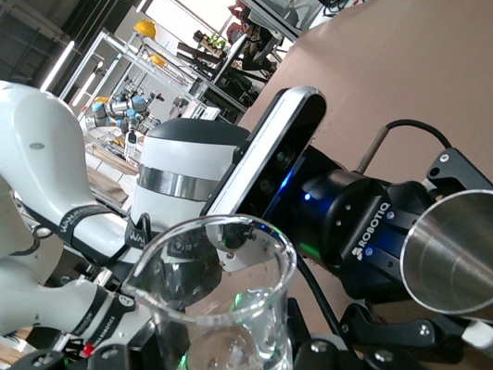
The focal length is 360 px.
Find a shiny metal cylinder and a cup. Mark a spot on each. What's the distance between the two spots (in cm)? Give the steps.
Shiny metal cylinder: pixel (473, 260), depth ≈ 16.2 cm
Cup: pixel (213, 276), depth ≈ 15.1 cm
Offset across the image ≈ 11.7 cm
Depth offset = 16.2 − 15.1 = 1.1 cm
Total distance = √(offset across the image² + depth offset²) = √(11.7² + 1.1²) = 11.8 cm
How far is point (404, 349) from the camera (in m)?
0.18
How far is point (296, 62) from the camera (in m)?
1.23
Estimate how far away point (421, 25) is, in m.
0.63
